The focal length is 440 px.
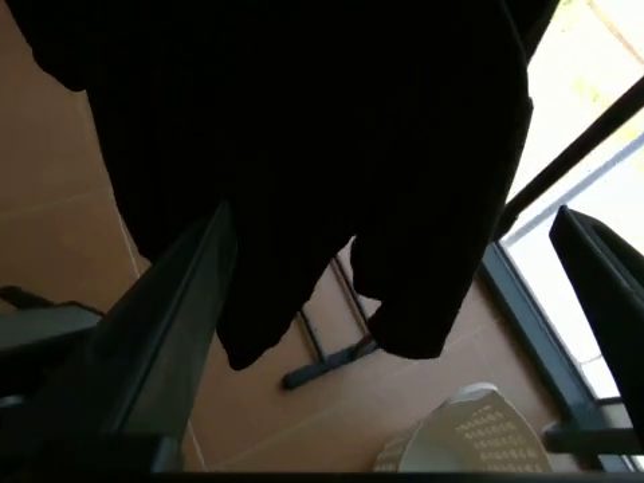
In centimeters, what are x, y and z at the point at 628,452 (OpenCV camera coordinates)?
(75.2, 52.0, 98.1)

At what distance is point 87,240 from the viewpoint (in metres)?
1.215

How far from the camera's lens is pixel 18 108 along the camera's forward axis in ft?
4.401

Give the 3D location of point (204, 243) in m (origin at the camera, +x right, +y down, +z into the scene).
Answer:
(-0.038, 0.001, 0.147)

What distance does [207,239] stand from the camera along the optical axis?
0.150m

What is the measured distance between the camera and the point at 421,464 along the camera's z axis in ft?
3.487

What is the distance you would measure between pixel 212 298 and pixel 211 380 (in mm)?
1068

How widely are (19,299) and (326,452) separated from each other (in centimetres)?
77.6

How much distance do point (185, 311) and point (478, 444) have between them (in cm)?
113.2

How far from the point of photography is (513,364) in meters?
1.324

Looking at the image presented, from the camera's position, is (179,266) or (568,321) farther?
(568,321)

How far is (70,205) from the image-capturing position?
4.090 feet

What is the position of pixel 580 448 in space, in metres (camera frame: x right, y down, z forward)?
(0.715, 0.575, 1.121)

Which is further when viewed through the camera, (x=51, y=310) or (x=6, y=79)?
(x=6, y=79)

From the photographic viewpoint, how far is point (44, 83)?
4.586 feet

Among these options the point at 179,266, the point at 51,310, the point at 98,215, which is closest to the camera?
the point at 179,266

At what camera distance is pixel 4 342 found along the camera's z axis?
0.851m

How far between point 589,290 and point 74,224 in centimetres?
132.9

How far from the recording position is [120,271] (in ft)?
3.927

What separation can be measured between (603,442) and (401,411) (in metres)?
0.526

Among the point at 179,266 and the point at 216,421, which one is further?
the point at 216,421

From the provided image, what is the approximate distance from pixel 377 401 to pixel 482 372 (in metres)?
0.358

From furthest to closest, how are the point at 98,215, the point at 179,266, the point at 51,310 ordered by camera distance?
the point at 98,215 > the point at 51,310 > the point at 179,266
